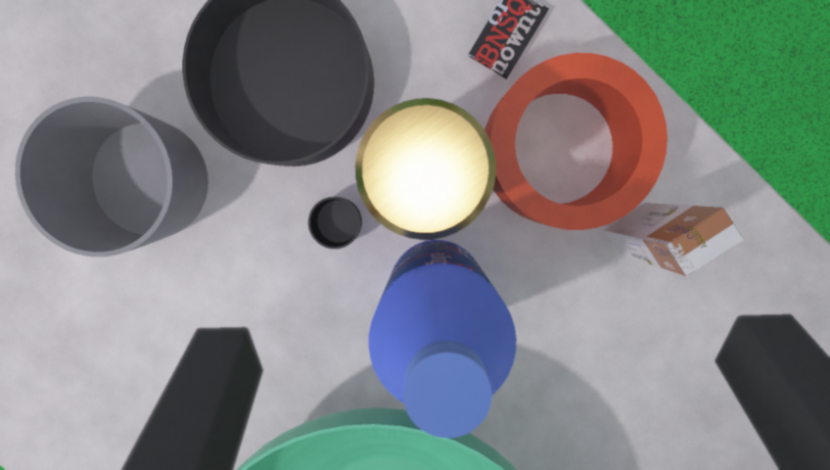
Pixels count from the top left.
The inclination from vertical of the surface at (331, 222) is 90°.
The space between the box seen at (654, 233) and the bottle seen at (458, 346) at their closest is 9 cm.
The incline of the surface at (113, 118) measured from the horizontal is 85°.
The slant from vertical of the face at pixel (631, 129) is 0°.
